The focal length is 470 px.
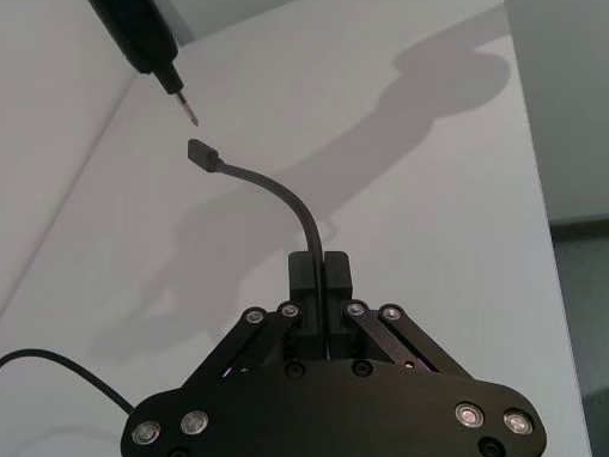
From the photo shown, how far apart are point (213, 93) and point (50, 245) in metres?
0.279

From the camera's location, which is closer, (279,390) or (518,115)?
(279,390)

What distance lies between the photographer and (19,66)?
0.593 m

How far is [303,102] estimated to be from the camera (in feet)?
1.688

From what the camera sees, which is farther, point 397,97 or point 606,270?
point 606,270

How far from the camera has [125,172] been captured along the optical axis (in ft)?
1.949

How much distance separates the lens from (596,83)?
0.868 meters

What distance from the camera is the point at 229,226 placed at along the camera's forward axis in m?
0.435

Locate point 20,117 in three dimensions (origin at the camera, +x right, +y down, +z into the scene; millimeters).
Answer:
(-358, -140, 584)

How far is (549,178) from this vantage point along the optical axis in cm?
107.2

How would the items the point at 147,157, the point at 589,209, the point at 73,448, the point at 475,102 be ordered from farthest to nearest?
1. the point at 589,209
2. the point at 147,157
3. the point at 475,102
4. the point at 73,448

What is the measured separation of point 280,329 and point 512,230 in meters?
0.225

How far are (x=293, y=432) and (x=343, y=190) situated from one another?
313 millimetres

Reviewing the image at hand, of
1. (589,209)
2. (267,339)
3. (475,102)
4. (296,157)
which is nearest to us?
(267,339)

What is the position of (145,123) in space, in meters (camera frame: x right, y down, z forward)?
(-0.226, -0.149, 0.661)

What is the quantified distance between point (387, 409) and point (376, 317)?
4.6 centimetres

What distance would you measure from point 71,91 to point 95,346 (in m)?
0.424

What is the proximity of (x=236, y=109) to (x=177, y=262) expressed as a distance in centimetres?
22.6

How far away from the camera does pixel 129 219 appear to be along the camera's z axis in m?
0.517

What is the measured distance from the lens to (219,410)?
10.5 centimetres

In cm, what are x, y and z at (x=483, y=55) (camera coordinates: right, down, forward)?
(16.8, -16.2, 43.6)

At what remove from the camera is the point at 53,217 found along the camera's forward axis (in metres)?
0.608

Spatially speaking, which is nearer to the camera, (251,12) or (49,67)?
(49,67)
